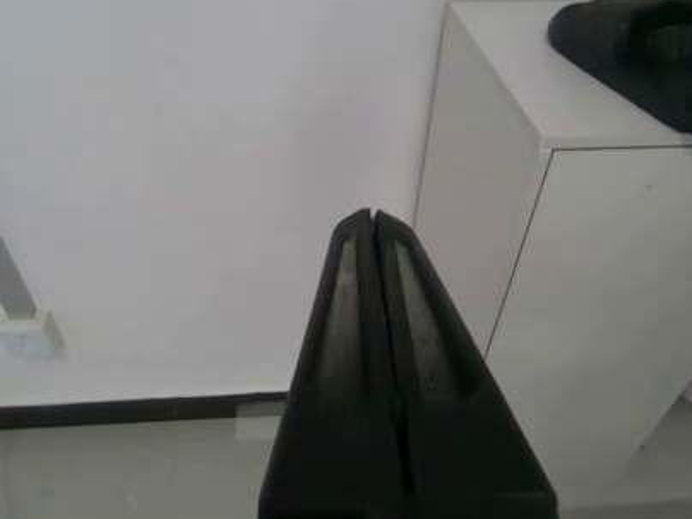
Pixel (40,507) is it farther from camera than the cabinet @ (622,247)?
yes
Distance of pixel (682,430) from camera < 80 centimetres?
no
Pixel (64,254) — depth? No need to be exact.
83 centimetres
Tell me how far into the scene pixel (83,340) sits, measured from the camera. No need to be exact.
96 centimetres
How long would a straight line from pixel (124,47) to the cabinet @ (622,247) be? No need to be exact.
56 centimetres
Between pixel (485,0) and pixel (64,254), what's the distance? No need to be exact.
68 centimetres
